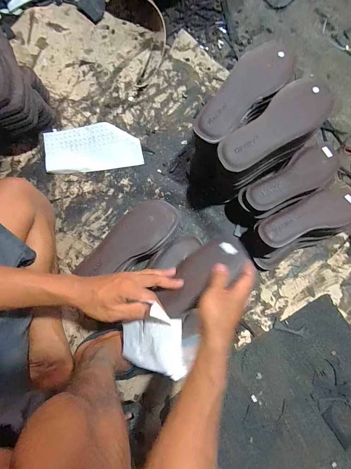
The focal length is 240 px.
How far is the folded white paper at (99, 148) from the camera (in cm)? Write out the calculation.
Endpoints: (44, 154), (139, 140)
Physical size ≈ 24.4 cm
Size in pixels = √((139 - 44)² + (154 - 140)²) = 96 px
Distance from the camera = focal length · physical size / size in pixels = 240 · 24.4 / 96 = 61.0 cm
